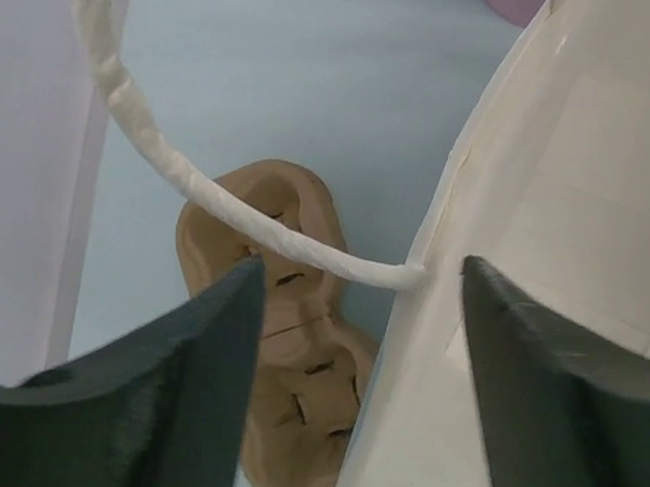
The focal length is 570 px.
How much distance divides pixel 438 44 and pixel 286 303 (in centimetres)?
20.7

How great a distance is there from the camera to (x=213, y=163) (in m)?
0.449

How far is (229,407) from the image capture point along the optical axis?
0.116 meters

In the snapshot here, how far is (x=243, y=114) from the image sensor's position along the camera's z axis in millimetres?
440

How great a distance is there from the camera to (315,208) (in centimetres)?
35.4

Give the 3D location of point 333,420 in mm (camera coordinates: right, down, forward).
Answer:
(6, 118, 390)

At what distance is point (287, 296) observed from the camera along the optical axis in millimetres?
371

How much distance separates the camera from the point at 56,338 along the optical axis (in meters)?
0.503

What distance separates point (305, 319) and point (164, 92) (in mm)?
233

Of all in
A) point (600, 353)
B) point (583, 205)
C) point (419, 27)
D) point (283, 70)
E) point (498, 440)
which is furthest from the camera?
point (283, 70)

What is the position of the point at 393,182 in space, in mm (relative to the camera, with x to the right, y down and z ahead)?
(48, -43, 400)

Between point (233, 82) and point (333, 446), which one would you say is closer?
point (333, 446)

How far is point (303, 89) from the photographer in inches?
16.68

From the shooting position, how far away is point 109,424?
0.213 feet

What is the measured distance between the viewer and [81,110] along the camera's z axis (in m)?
0.494

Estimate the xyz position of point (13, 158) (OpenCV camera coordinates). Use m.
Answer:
(-0.234, -0.065, 0.444)

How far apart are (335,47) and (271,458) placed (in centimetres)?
28.6

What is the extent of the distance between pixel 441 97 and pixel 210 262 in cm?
19.3

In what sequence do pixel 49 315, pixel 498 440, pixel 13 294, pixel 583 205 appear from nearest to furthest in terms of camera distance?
pixel 498 440 < pixel 583 205 < pixel 13 294 < pixel 49 315

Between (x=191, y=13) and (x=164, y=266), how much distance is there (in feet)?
0.671

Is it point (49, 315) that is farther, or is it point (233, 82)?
point (49, 315)

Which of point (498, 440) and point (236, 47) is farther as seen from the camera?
point (236, 47)

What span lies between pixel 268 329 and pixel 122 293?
0.173m
